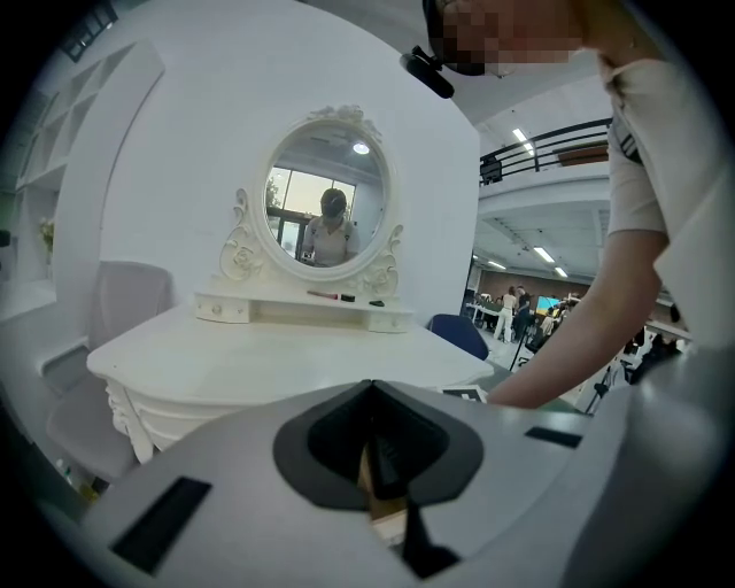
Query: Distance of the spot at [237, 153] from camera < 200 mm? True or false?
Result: false
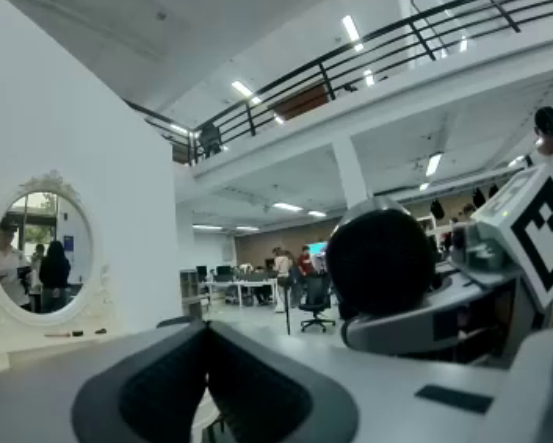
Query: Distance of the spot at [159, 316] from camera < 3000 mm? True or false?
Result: true
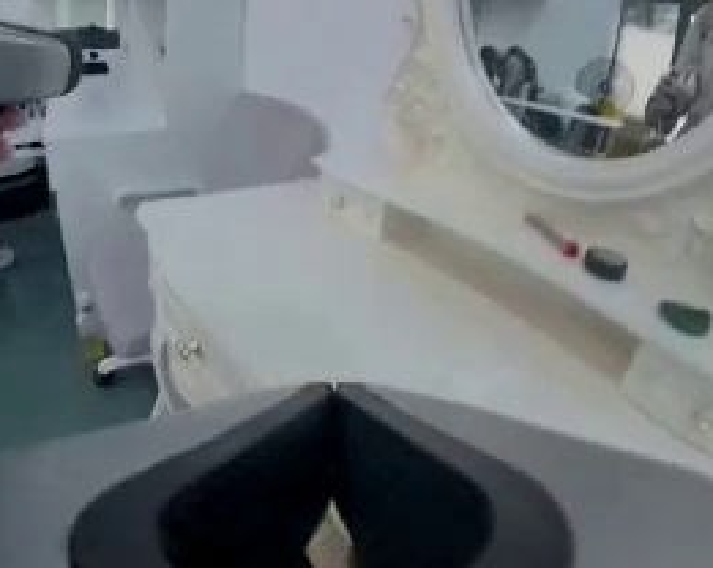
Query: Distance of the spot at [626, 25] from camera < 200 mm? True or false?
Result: false
